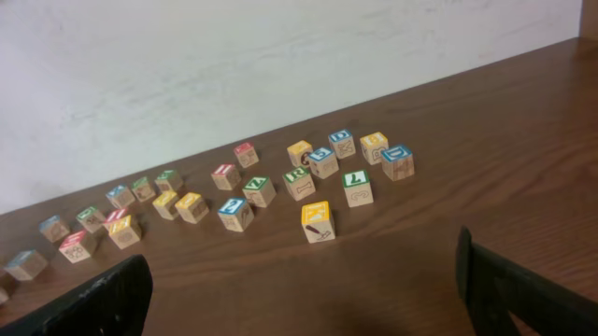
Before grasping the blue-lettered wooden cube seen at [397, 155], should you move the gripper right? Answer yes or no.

Yes.

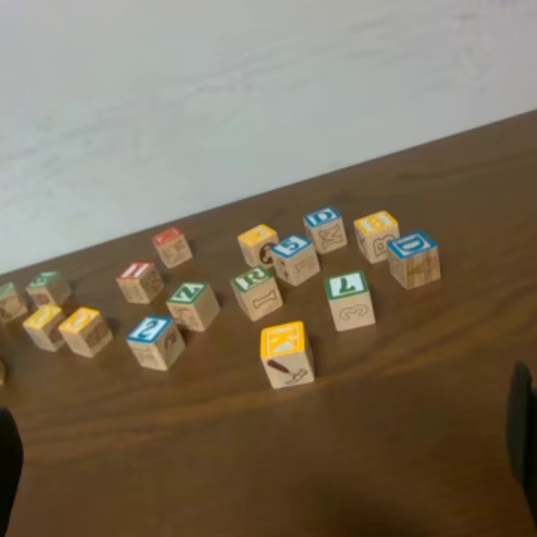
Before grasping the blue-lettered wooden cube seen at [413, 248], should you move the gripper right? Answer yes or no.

Yes.

